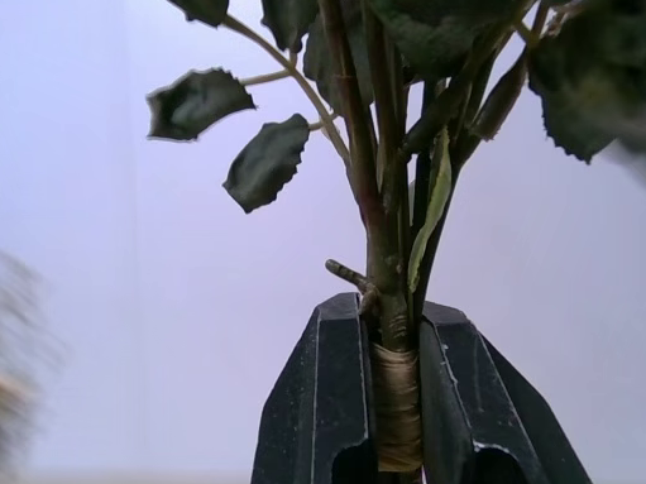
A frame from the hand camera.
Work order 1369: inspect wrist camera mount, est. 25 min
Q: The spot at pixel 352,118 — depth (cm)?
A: 8.7
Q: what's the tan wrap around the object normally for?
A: Binding the stems together
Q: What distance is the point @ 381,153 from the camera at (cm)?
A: 8.5
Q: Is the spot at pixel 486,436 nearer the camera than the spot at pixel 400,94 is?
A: Yes.
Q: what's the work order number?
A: The work order number is 1369.
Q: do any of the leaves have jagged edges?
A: Yes, several do.
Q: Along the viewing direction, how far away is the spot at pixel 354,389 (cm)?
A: 6.6
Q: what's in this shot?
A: Two dark gripper jaws are holding a bundle of leafy green stems by its wrapped base, against a pale, plain background.
